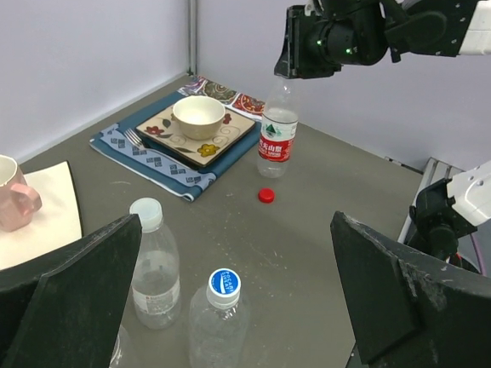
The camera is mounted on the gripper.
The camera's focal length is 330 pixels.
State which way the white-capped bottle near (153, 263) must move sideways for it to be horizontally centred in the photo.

Right.

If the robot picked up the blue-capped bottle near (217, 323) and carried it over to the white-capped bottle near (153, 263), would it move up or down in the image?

Up.

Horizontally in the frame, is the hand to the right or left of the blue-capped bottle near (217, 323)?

Right.

